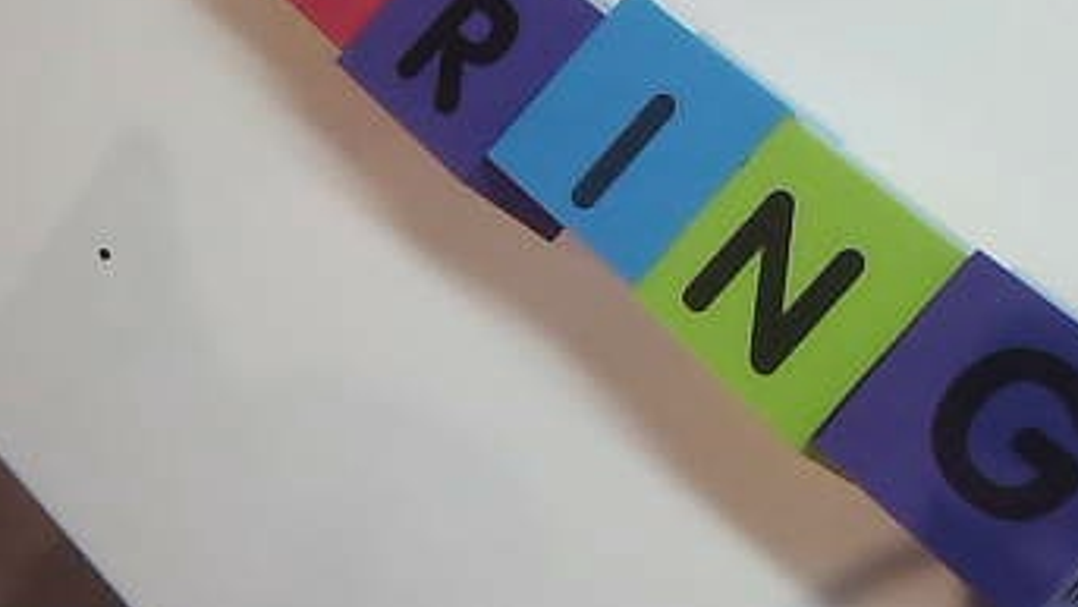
Exceeds 2 centimetres in width: the blue block @ x=649, y=121?
Answer: yep
please estimate depth for the purple block @ x=1004, y=429
Answer: 26.2 centimetres
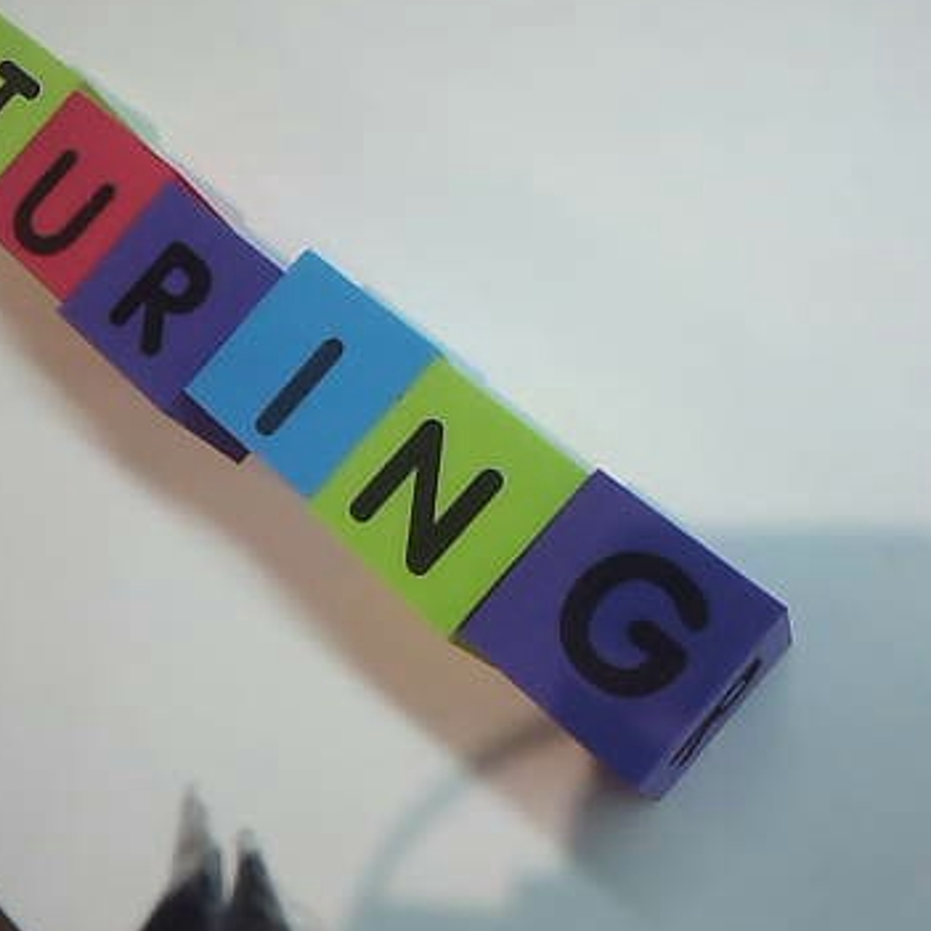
please estimate depth for the purple block @ x=619, y=621
Answer: 26.2 centimetres
